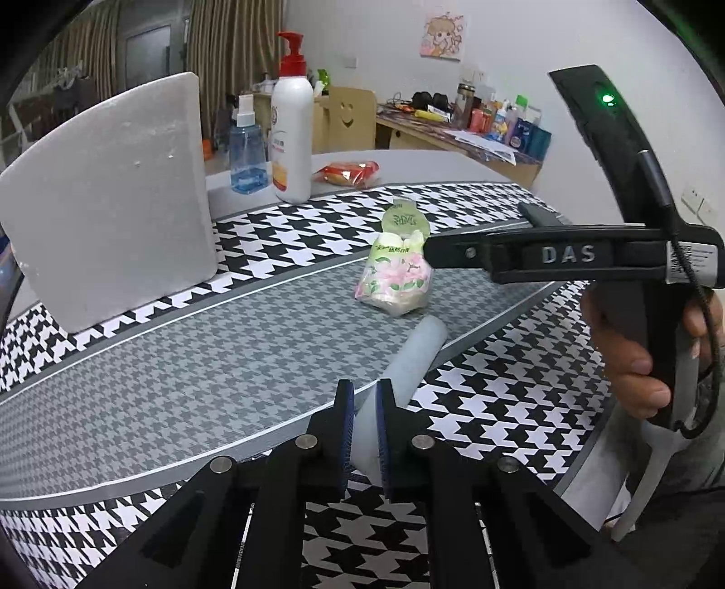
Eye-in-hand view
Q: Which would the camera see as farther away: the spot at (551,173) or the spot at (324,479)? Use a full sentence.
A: Depth comparison of the spot at (551,173) and the spot at (324,479): the farther is the spot at (551,173).
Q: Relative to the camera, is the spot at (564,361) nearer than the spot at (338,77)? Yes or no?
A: yes
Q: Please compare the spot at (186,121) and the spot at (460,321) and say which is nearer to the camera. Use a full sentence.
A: In this photo, of the spot at (186,121) and the spot at (460,321), the one closer to the camera is the spot at (186,121).
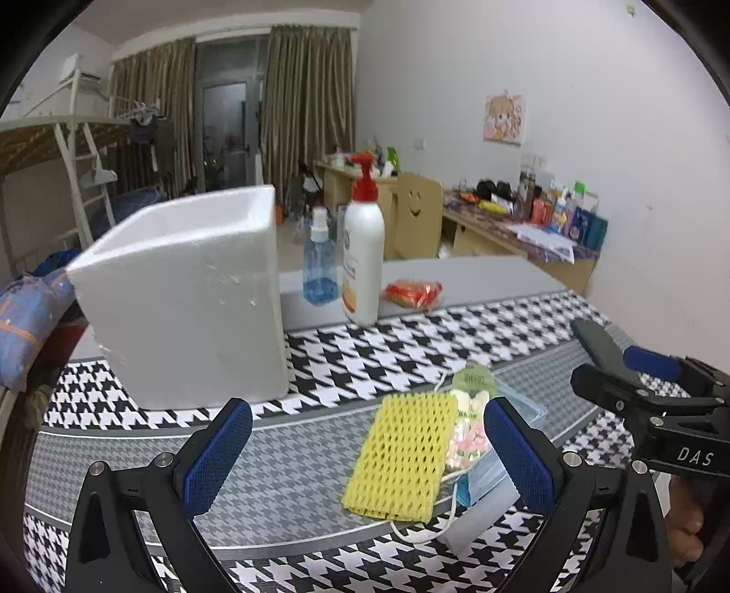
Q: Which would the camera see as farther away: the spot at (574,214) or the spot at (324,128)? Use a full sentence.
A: Depth comparison of the spot at (574,214) and the spot at (324,128): the farther is the spot at (324,128).
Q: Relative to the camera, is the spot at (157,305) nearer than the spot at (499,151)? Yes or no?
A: yes
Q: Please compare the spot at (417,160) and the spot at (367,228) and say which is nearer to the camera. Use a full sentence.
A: In this photo, of the spot at (417,160) and the spot at (367,228), the one closer to the camera is the spot at (367,228).
